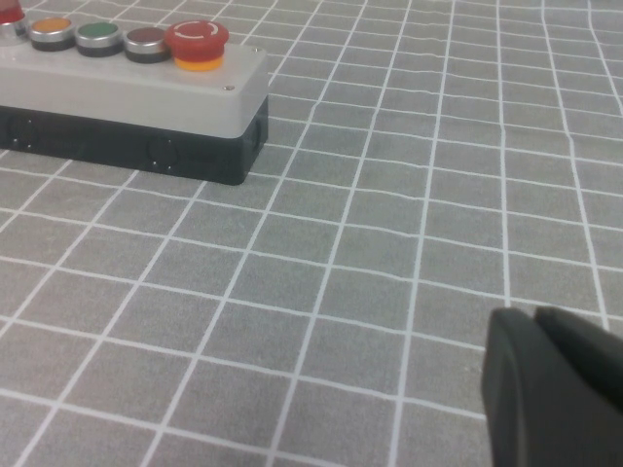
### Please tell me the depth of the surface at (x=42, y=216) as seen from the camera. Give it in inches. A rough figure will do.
Depth: 14in.

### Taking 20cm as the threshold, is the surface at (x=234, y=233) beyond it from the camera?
yes

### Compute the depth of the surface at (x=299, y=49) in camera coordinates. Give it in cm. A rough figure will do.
It's roughly 56cm from the lens.

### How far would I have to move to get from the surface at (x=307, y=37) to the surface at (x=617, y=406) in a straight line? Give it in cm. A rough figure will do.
Roughly 55cm.

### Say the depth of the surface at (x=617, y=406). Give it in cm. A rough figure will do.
Somewhere near 7cm.

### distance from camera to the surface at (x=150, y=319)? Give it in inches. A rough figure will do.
Around 12in.

